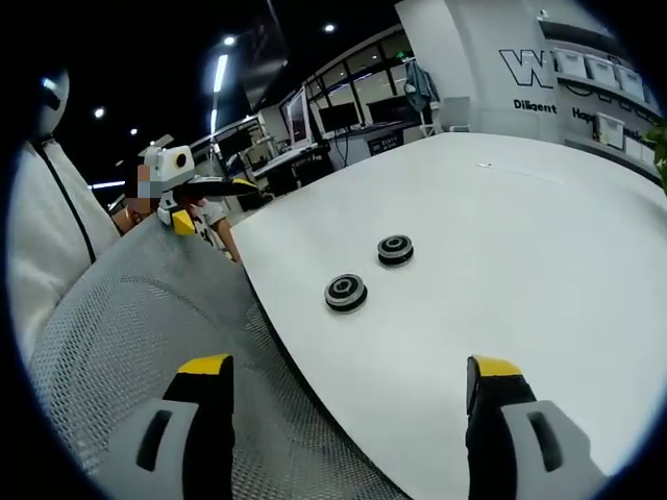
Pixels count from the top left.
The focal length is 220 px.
### What's the camera's distance to pixel (x=424, y=101)?
1.89 m.

### What's the camera's distance to pixel (x=394, y=91)?
2.88 m.

### What's the camera's distance to pixel (x=340, y=90)?
3.71 m.

